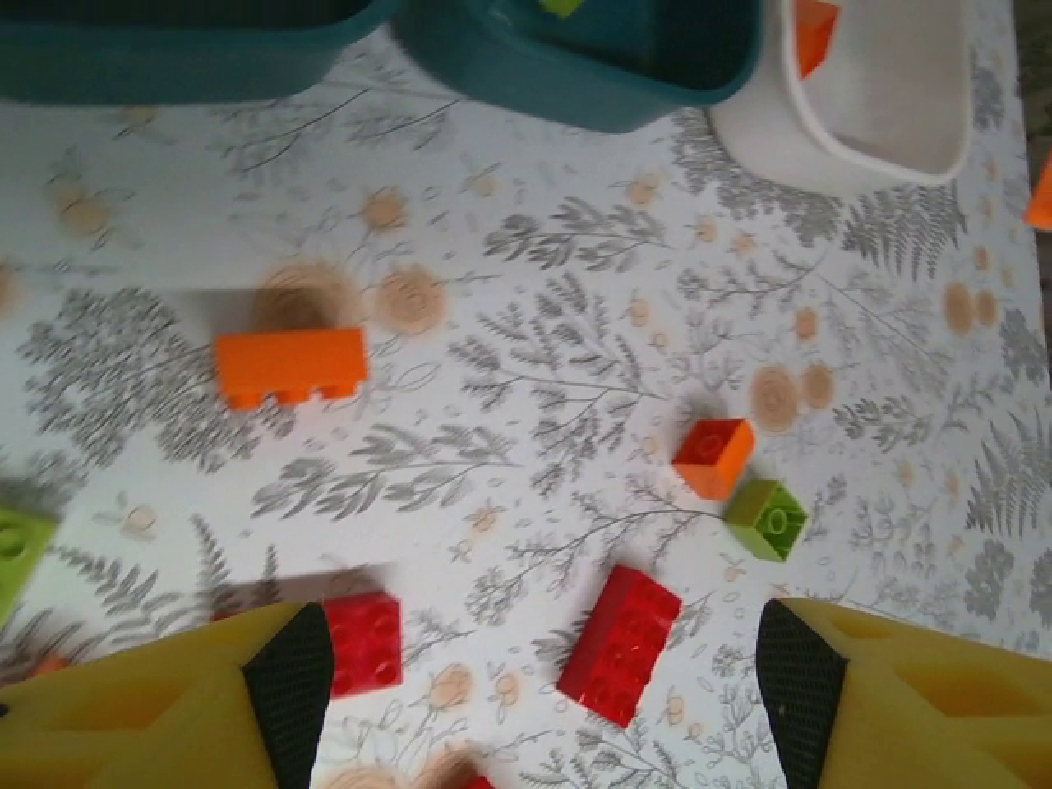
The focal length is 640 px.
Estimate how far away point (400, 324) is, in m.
0.263
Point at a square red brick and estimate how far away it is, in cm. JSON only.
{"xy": [364, 643], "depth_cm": 23.0}
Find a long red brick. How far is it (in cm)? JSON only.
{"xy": [620, 643], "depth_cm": 28.5}
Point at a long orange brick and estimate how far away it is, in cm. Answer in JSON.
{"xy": [293, 365], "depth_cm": 21.2}
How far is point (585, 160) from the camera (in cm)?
31.4
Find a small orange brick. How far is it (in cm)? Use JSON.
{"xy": [715, 454], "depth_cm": 31.4}
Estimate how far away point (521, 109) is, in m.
0.282
